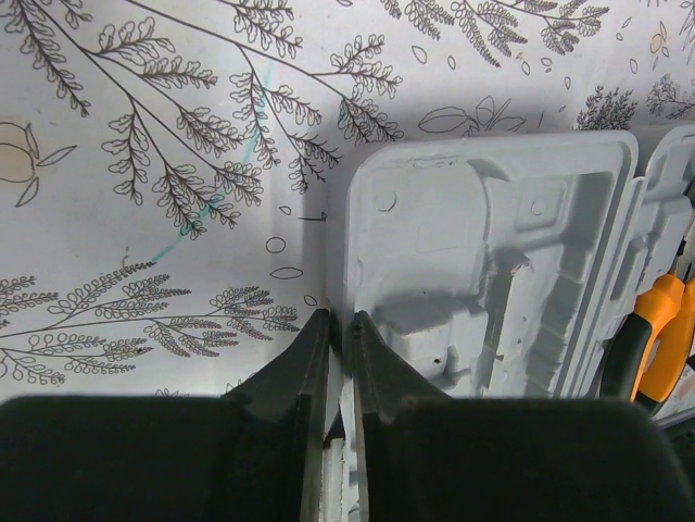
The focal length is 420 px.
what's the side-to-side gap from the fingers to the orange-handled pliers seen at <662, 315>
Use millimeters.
right 178
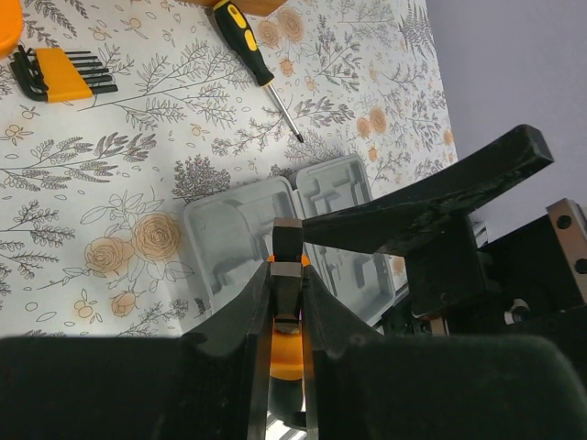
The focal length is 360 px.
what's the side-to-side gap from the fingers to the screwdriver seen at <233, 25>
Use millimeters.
left 53
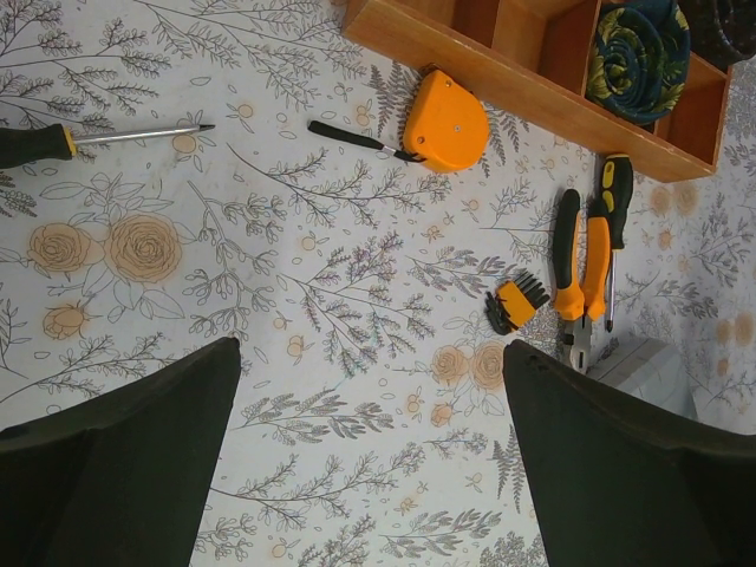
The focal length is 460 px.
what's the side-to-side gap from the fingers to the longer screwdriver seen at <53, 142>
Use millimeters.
left 159
